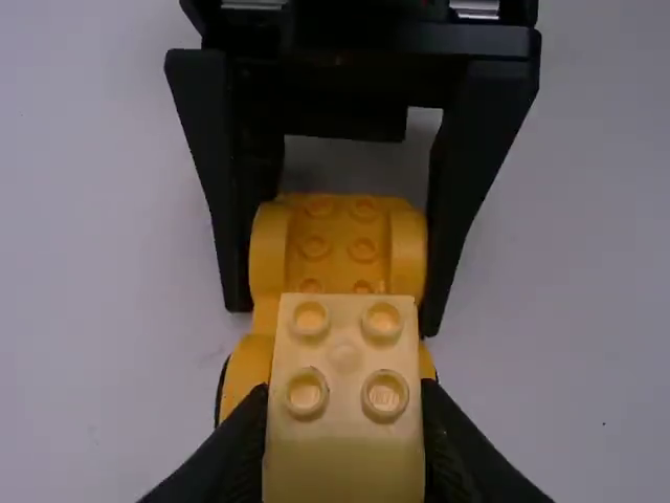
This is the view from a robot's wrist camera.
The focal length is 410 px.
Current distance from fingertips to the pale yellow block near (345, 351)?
Looks like 1.5 centimetres.

